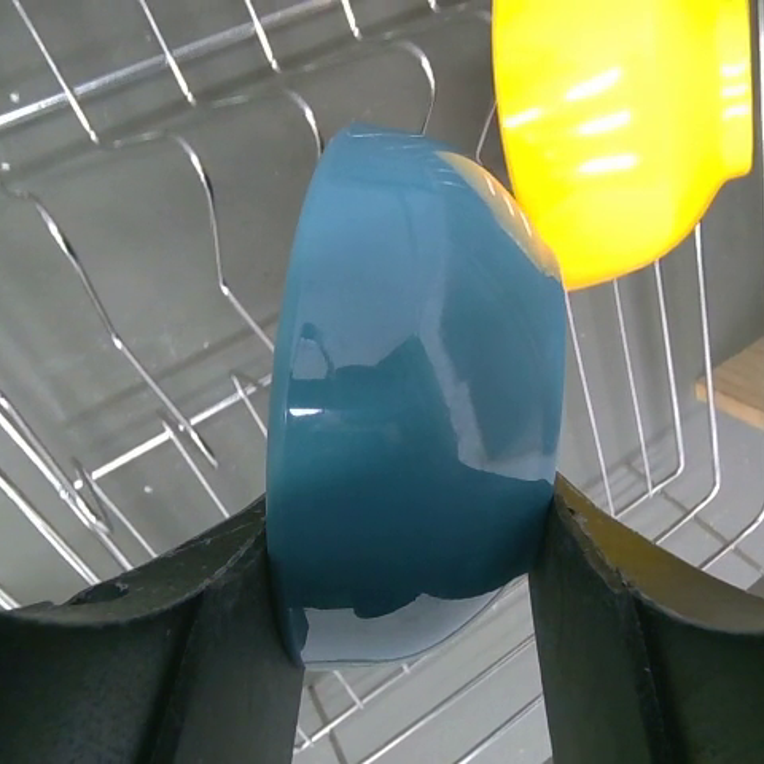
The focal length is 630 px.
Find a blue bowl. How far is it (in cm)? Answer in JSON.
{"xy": [416, 398], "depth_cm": 9.1}
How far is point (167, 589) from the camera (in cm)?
7.5
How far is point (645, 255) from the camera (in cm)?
19.4
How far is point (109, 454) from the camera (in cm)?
24.5
